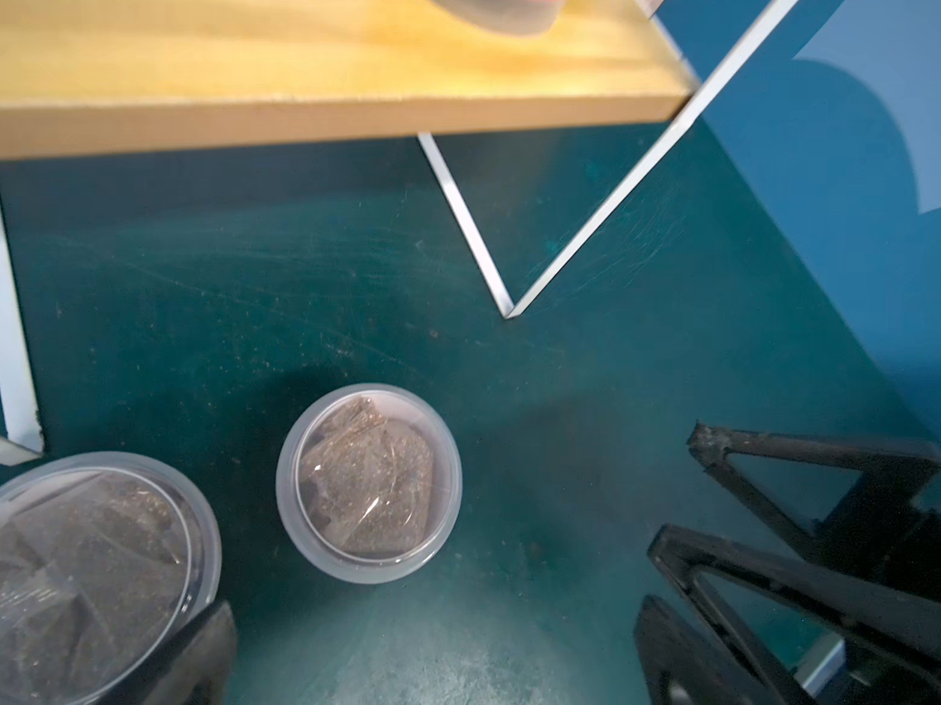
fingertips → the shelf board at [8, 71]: 0.13 m
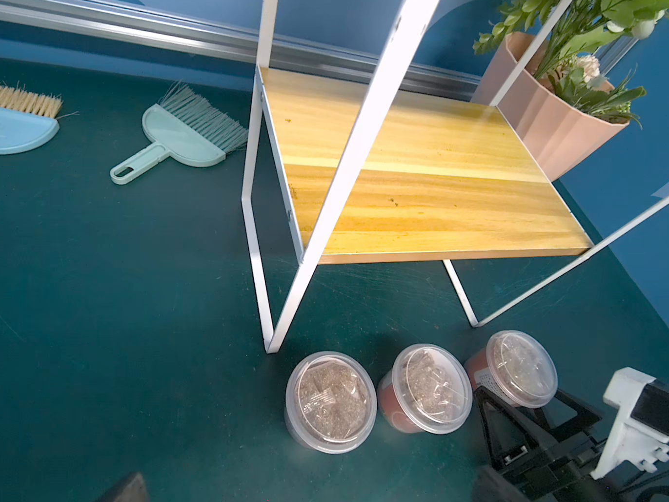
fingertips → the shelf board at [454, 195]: 0.25 m
